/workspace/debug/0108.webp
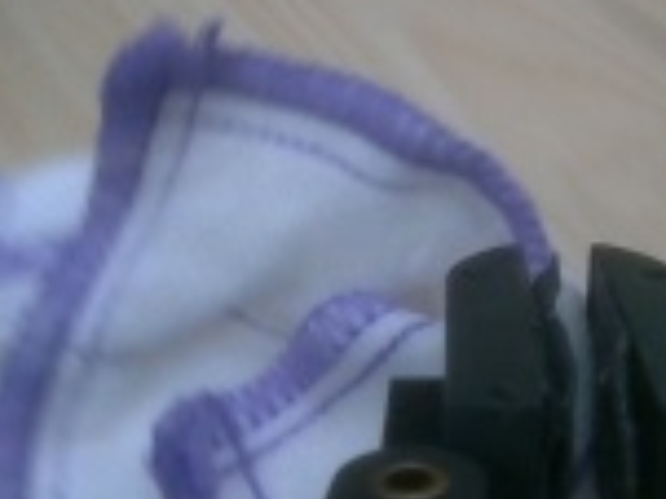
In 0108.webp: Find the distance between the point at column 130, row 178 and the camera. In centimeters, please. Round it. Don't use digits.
eighteen centimetres
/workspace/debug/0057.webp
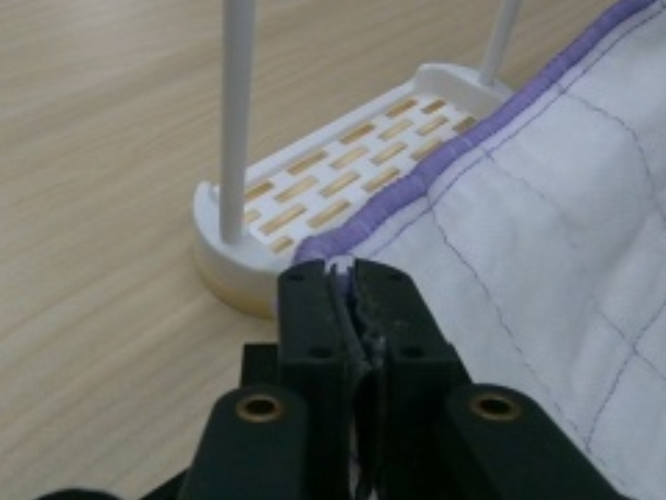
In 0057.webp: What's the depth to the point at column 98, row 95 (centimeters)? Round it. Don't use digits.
twenty-nine centimetres
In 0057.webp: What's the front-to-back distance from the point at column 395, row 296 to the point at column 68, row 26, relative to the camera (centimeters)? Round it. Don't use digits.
twenty-four centimetres
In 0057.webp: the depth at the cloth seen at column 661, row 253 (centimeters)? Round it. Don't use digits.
twenty-two centimetres
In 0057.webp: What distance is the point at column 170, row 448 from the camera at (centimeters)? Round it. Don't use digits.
seventeen centimetres
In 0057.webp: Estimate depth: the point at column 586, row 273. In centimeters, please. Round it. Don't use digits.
twenty centimetres
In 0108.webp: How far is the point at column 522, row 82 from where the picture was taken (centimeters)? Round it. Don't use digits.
twenty-two centimetres
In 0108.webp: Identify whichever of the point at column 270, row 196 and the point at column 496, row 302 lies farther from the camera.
the point at column 270, row 196
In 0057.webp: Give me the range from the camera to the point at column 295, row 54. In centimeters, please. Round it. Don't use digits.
thirty-four centimetres
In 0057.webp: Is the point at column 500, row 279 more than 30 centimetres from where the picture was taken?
no
